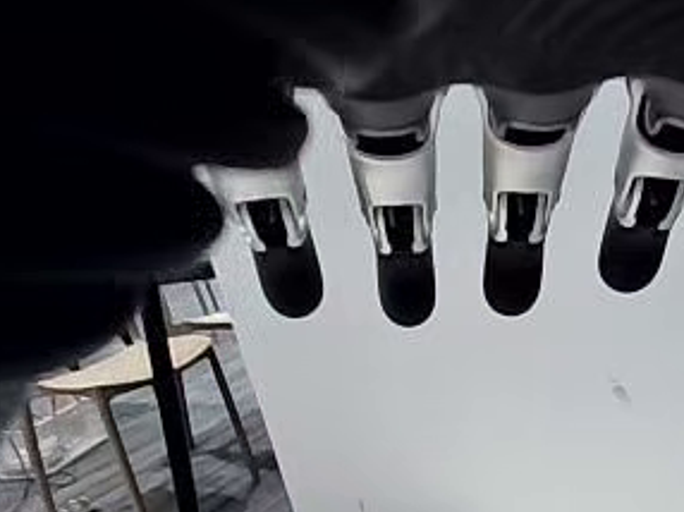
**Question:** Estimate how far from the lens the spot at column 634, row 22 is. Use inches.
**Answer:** 3.0 in

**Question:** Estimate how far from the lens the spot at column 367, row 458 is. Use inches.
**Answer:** 31.1 in

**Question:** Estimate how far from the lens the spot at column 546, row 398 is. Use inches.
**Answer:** 24.2 in

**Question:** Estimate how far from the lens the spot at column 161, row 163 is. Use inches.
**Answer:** 2.7 in

